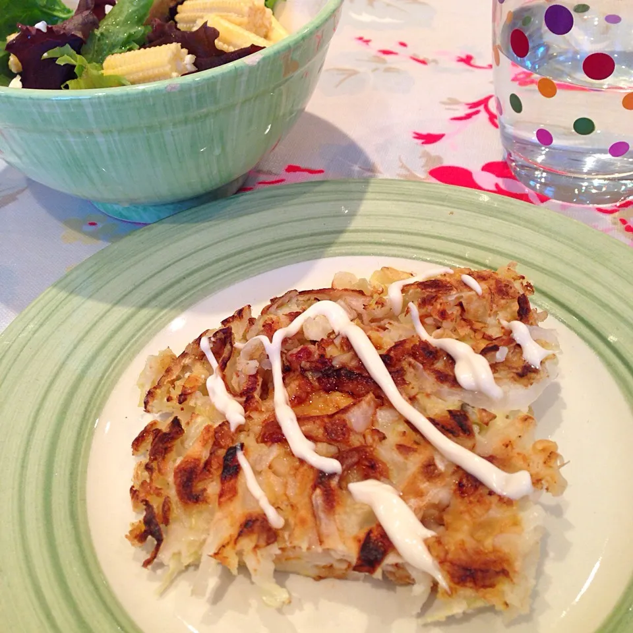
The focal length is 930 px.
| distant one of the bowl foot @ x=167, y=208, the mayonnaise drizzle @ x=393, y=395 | the bowl foot |
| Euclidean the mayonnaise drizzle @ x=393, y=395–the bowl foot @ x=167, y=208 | 16.9 centimetres |
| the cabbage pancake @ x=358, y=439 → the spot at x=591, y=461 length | 8.3 centimetres |
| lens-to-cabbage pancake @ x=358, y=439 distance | 31.1 centimetres |
